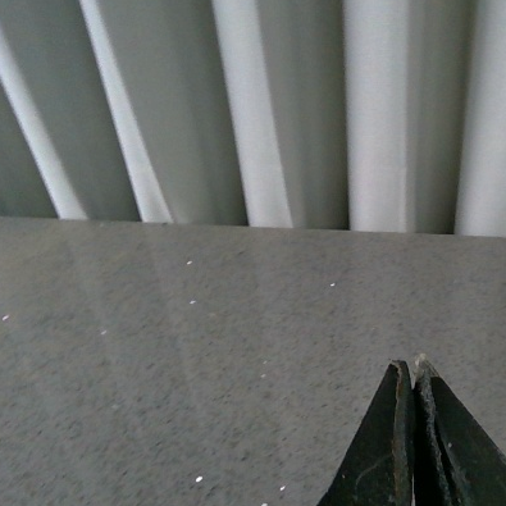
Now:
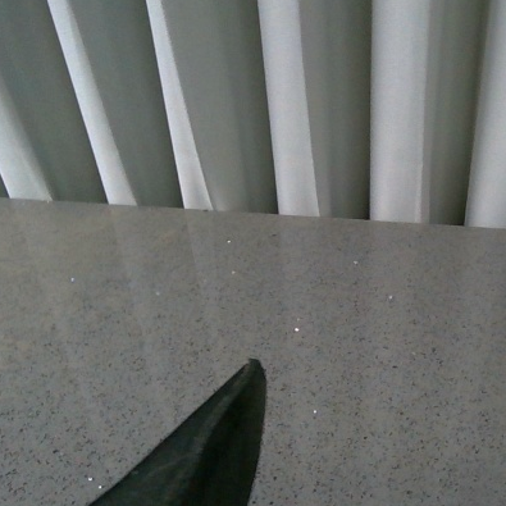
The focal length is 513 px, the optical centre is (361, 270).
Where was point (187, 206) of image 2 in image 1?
[144, 219]
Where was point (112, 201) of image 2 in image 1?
[60, 215]
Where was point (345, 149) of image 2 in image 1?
[319, 152]
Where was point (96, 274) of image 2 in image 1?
[34, 309]
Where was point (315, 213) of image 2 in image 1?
[288, 224]
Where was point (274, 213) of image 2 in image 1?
[243, 224]
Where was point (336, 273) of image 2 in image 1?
[310, 300]
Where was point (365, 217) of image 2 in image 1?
[344, 226]
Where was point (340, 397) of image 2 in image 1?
[312, 468]
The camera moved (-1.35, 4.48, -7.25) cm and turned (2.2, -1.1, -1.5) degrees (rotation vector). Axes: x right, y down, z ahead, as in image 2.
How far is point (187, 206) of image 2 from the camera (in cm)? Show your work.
Same point in image 1: (144, 219)
Lens distortion: small
Corrected for the turn = (144, 219) rotated by (-2.2, 1.1, 1.5) degrees = (157, 234)
Shift in x = 157 - 187 = -30 px
Pixels from centre = 157 - 361 = -204 px
Depth = (focal length * move right - pixels from centre * move ahead) / shift = (513 * (-1.35) - (-204) * (-7.25)) / (-30) = (-692.55 - 1479) / (-30) = -2171.55 / (-30) = 72.4 cm
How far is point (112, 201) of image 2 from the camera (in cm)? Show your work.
Same point in image 1: (60, 215)
Lens distortion: small
Corrected for the turn = (60, 215) rotated by (-2.2, 1.1, 1.5) degrees = (75, 228)
Shift in x = 75 - 112 = -37 px
Pixels from centre = 75 - 361 = -286 px
Depth = (focal length * move right - pixels from centre * move ahead) / shift = (513 * (-1.35) - (-286) * (-7.25)) / (-37) = (-692.55 - 2073.5) / (-37) = -2766.05 / (-37) = 74.8 cm
